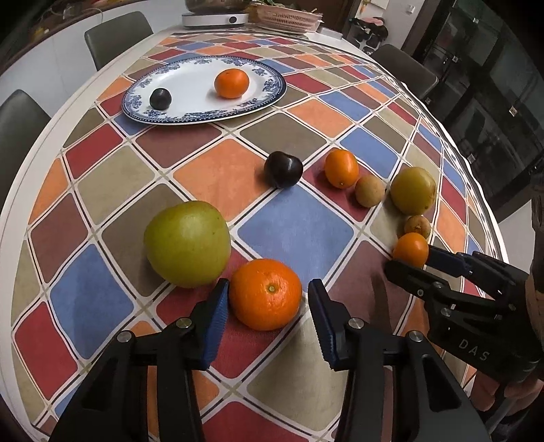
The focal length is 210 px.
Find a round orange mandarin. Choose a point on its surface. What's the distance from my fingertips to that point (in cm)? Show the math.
Where the fingertips would meet: pixel (269, 285), depth ≈ 13.1 cm
Round orange mandarin: pixel (265, 294), depth ≈ 9.4 cm
Forward = object depth − fingertip depth = 9.4 − 13.1 = -3.7 cm
Right of the fingertips ≈ -0.2 cm
Down from the fingertips ≈ -0.6 cm
Distance = √(forward² + right² + down²) = √((-3.7)² + (-0.2)² + (-0.6)²) = 3.8 cm
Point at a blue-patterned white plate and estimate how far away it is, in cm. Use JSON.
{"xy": [203, 115], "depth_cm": 17.4}
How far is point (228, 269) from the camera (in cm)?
13.0
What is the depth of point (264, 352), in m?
0.111
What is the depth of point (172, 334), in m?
0.066
